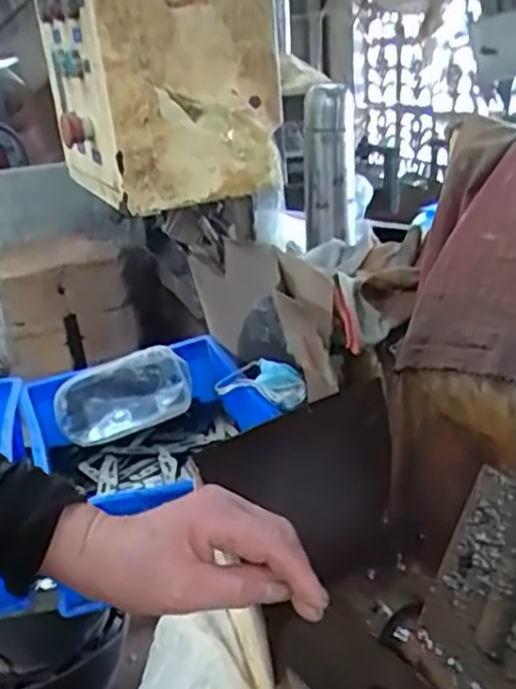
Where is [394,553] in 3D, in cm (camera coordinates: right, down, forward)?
(14.9, 22.9, 76.3)

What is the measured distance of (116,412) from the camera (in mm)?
1040

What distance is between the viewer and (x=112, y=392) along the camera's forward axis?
1.035m

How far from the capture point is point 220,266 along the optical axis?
95.1 cm

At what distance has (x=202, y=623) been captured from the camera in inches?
23.32

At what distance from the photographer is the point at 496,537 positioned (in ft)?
1.806

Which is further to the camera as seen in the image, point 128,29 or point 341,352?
point 341,352

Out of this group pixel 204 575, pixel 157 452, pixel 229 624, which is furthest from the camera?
pixel 157 452

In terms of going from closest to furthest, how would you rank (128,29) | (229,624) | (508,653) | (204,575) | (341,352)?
(204,575)
(508,653)
(229,624)
(128,29)
(341,352)

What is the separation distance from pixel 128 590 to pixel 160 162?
506 millimetres

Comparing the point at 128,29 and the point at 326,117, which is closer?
the point at 128,29

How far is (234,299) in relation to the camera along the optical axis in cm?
95.2

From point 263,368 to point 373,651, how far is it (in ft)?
1.361

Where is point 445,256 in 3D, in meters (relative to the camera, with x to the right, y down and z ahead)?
(0.172, -0.080, 0.639)

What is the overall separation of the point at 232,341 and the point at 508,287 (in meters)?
0.512

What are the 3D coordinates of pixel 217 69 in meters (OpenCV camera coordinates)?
(-0.043, -0.293, 0.756)

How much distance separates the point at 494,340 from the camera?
558 mm

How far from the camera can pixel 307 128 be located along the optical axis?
35.27 inches

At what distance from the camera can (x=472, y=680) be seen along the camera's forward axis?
537mm

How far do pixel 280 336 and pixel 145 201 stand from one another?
24.2 cm

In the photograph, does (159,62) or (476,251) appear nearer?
(476,251)

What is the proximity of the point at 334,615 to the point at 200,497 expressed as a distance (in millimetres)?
334

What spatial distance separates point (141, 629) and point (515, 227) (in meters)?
1.191
